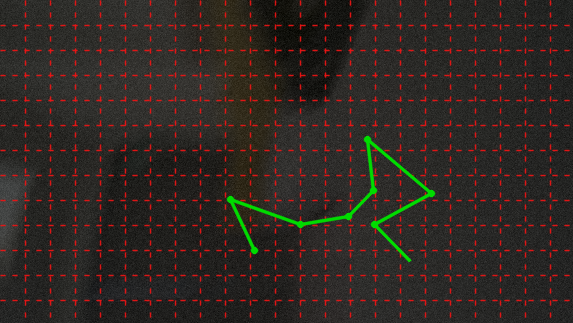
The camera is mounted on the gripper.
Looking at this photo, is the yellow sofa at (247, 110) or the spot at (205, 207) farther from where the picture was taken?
the spot at (205, 207)
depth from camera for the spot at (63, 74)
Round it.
2.1 metres
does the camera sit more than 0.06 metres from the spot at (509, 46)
yep
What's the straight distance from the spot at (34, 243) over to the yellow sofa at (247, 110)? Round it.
2.5 metres
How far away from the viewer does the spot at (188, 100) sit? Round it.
2.5 metres
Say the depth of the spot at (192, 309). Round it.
3.4 metres
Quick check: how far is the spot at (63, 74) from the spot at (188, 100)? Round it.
0.8 metres
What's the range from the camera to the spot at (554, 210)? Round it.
0.1 metres
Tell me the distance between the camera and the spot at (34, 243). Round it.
2.9 metres
